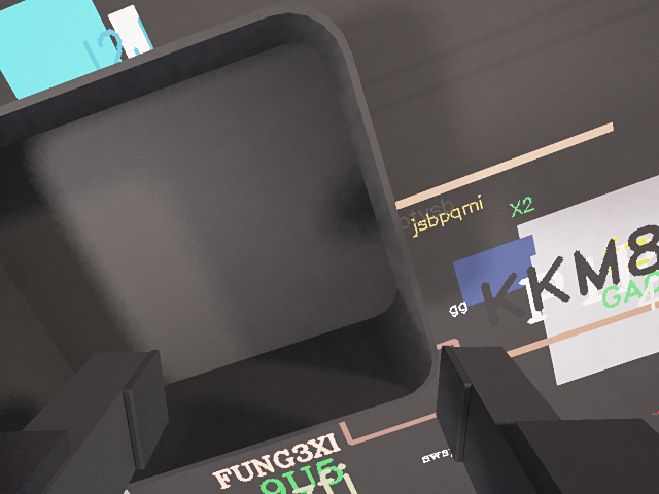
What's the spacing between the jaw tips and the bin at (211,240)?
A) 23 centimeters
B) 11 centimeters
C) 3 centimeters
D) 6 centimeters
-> B
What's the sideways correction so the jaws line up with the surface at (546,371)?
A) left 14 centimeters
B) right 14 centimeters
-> B
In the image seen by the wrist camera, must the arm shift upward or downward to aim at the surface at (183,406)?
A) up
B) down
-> B
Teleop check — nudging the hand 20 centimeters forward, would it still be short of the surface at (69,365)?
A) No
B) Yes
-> A
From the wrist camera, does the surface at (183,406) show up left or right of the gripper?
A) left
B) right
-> A
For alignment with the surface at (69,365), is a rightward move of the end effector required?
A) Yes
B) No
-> B
